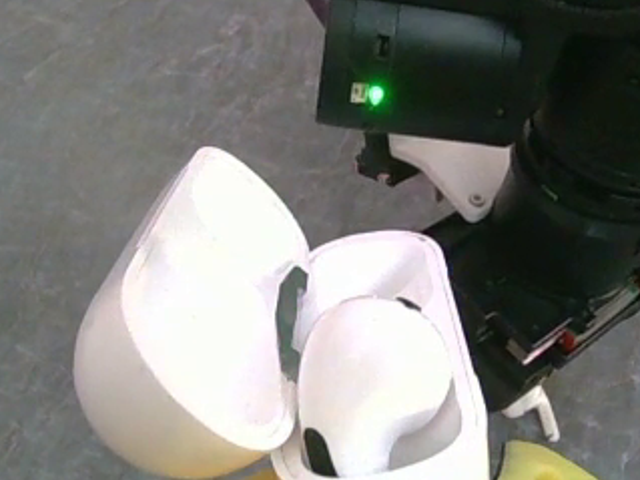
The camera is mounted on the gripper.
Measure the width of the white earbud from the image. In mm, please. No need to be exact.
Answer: about 15 millimetres
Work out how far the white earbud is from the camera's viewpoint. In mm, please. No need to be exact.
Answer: about 74 millimetres
